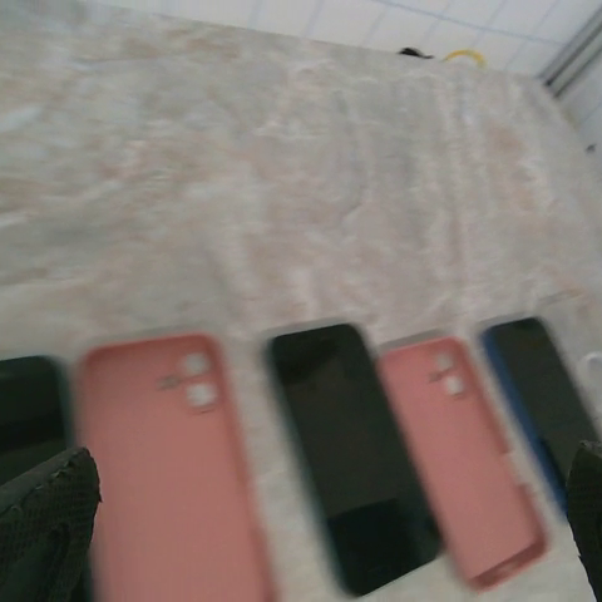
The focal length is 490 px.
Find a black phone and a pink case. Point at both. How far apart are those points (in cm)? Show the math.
Black phone: at (346, 452), depth ≈ 27.8 cm
Pink case: at (171, 464), depth ≈ 24.2 cm
Gap in the image plane ≈ 8.8 cm
Depth gap = 27.8 − 24.2 = 3.6 cm
Straight-line distance = √(gap in the image plane² + depth gap²) = √(8.8² + 3.6²) = 9.5 cm
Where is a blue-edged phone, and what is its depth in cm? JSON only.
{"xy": [534, 401], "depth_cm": 35.5}
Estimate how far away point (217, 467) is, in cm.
25.1
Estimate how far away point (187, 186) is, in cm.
32.9
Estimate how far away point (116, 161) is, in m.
0.316
